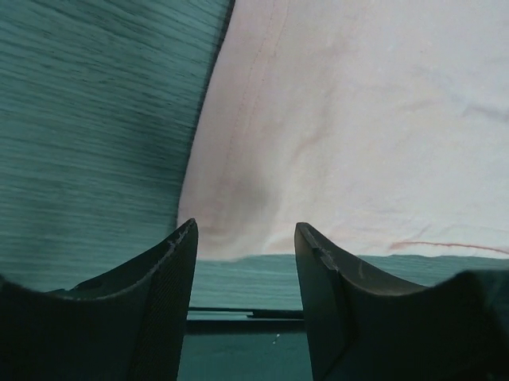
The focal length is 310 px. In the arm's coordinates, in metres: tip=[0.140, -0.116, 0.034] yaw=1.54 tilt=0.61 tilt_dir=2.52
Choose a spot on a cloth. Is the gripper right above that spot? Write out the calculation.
Cloth: pixel (354, 119)
Going straight down, the gripper lands at: (233, 211)
Error right in the image ≈ 0.070 m
Error up in the image ≈ 0.046 m
Image right, in the arm's axes = (cos(yaw), sin(yaw)) = (cos(1.54), sin(1.54)) = (0.031, 1.000)
Image up, in the arm's axes = (-sin(yaw), cos(yaw)) = (-1.000, 0.031)
Move = error right · image right + error up · image up = 0.070 · (0.031, 1.000) + 0.046 · (-1.000, 0.031) = (-0.044, 0.071) m
Target = tip + move = (0.140, -0.116) + (-0.044, 0.071) = (0.096, -0.045) m
Distance to move = √((-0.044)² + 0.071²) = 0.084 m
Lined up (within 0.02 m)? 0.084 ≥ 0.02, so no
